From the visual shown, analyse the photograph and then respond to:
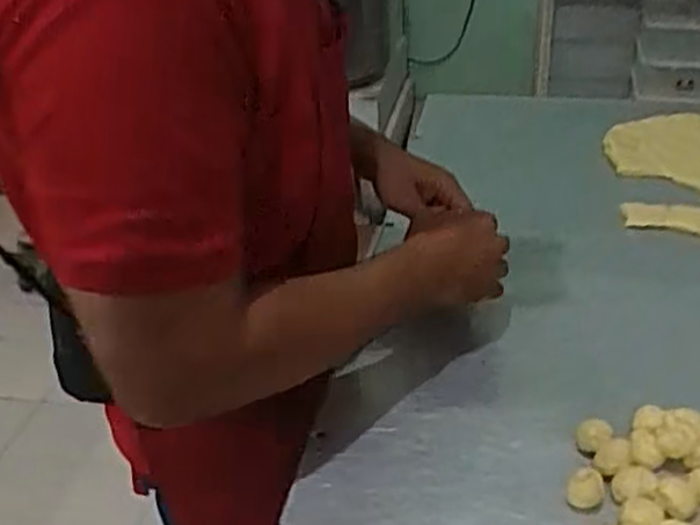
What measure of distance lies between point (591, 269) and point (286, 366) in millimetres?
445

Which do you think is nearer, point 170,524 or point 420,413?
point 420,413

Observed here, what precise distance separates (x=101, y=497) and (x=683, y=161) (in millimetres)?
1529

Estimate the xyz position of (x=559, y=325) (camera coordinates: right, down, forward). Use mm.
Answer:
(209, 63, 799)

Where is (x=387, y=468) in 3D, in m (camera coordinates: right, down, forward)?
(0.030, 0.164, 0.643)

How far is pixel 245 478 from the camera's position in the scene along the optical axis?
770mm

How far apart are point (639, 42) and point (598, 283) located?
1995mm

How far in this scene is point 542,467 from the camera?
63.0 cm

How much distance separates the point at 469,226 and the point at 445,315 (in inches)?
4.02

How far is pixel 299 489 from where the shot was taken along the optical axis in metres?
0.626

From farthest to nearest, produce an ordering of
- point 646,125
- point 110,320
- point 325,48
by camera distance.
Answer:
point 646,125
point 325,48
point 110,320

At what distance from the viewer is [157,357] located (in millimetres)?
545

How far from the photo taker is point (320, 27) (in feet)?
2.133

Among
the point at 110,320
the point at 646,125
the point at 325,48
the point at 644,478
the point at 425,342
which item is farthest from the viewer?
the point at 646,125

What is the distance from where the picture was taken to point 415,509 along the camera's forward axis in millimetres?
606

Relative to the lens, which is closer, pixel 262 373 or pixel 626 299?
pixel 262 373

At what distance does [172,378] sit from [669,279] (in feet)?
1.790

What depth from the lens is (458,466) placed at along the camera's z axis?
0.640 m

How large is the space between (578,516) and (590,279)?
33.8 centimetres

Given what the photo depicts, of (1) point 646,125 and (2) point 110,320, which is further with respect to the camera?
(1) point 646,125

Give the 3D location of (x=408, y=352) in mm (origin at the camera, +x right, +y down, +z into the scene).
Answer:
(55, 85, 761)

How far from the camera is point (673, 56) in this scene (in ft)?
8.210

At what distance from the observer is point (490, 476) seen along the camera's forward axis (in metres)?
0.627
